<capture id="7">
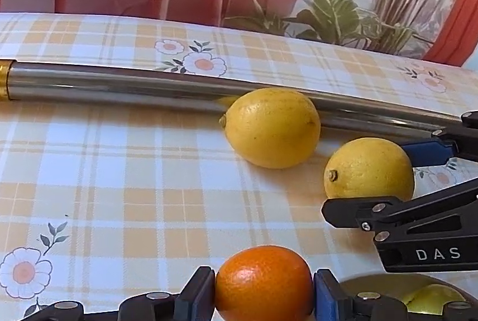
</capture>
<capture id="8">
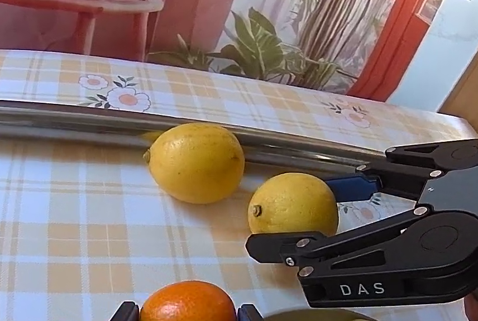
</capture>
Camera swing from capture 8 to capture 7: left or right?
left
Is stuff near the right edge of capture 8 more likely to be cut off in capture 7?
yes
